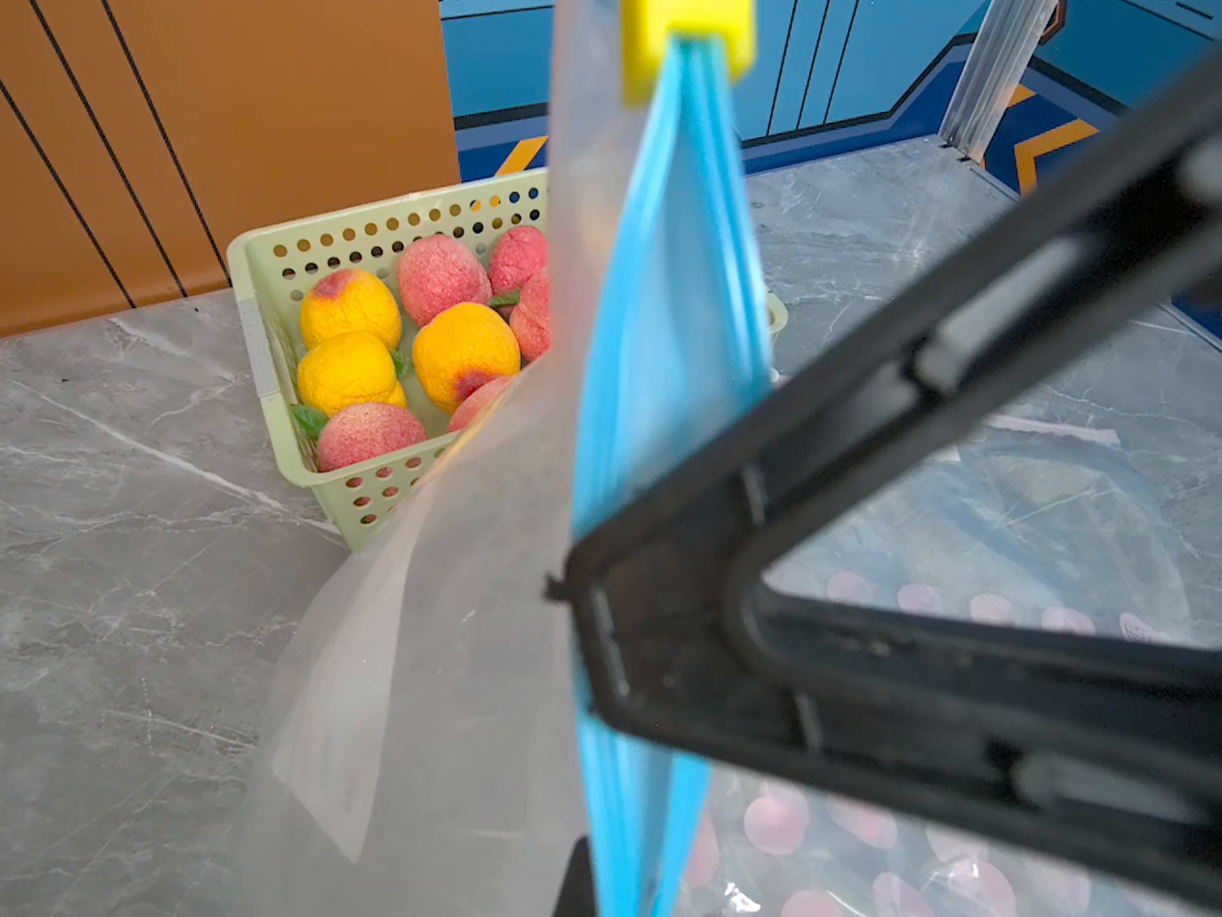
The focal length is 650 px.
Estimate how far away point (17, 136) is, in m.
0.414
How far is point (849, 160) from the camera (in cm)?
68.0
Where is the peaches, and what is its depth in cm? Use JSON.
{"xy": [441, 276], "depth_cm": 43.3}
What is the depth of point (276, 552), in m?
0.377
